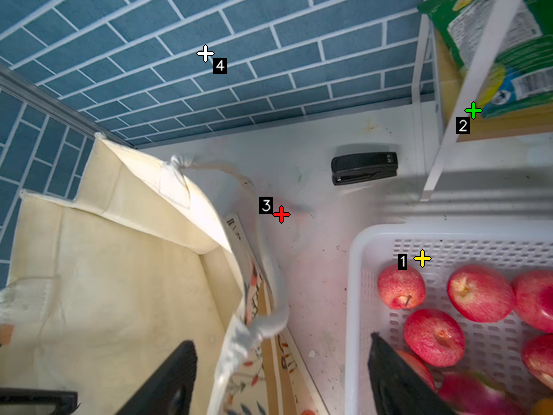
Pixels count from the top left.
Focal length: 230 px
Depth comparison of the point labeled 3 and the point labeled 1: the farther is the point labeled 3.
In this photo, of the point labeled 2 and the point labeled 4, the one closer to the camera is the point labeled 2.
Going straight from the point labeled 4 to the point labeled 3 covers 30 cm.
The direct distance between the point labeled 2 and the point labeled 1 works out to 17 cm.
